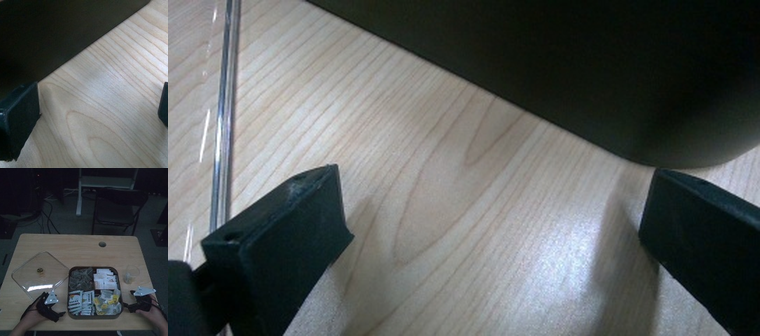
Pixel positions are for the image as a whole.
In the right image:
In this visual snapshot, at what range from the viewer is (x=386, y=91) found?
11.8 centimetres

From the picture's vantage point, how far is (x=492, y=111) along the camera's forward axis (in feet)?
0.374

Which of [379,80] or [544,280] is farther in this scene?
[379,80]

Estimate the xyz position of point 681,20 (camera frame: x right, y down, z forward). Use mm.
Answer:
(45, -31, 62)

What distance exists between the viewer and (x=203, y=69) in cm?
12.2

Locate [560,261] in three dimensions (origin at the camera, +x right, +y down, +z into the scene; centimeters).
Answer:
(2.9, 2.8, 9.2)

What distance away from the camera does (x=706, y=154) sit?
92mm

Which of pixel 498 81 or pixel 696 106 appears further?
pixel 498 81

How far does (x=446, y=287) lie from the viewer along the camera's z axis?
88 millimetres

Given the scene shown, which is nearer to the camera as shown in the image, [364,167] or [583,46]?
[583,46]

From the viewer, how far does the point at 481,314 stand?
86 millimetres

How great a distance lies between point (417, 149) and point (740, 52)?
3.45 inches

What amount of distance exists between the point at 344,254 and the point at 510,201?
55mm

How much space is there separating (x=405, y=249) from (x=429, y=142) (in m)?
0.038

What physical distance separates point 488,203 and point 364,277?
0.044 m

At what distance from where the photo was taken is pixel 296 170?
0.104m

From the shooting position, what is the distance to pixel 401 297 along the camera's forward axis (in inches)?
3.44

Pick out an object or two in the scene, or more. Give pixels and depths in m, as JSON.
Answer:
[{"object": "tray wall", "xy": [588, 63], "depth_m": 0.082}]
